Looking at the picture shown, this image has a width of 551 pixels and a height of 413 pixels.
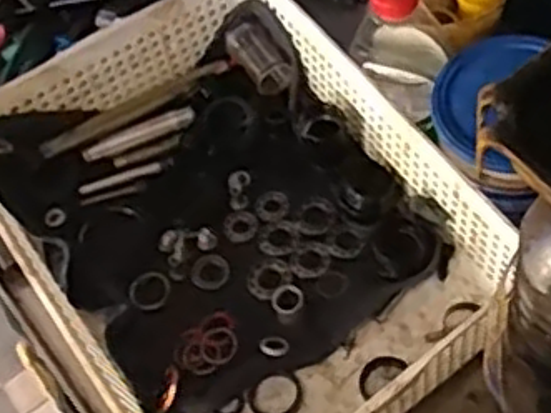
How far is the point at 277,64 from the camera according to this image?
27.52 inches

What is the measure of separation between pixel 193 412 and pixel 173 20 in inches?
11.01

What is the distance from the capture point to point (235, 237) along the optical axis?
26.02 inches

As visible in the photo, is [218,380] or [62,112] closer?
[218,380]

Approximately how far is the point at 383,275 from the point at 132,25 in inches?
9.74

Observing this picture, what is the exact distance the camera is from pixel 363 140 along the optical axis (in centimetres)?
65.8

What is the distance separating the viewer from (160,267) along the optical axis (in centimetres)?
65.4

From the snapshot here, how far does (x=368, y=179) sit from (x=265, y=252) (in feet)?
0.287

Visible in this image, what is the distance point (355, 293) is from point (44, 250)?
0.216 metres

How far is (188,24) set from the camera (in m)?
0.705

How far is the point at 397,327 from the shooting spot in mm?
616

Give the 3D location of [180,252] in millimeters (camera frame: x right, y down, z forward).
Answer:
(-64, 31, 658)

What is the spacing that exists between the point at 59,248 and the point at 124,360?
106mm

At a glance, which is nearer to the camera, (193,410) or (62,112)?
(193,410)

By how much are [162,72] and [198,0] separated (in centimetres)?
6.1

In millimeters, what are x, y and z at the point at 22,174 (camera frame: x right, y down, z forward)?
(-171, -22, 672)

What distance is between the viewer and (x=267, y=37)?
0.708 m

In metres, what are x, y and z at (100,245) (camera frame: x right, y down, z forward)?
(-0.117, 0.027, 0.660)

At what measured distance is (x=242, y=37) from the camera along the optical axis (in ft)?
2.334

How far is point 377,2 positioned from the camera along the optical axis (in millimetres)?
574
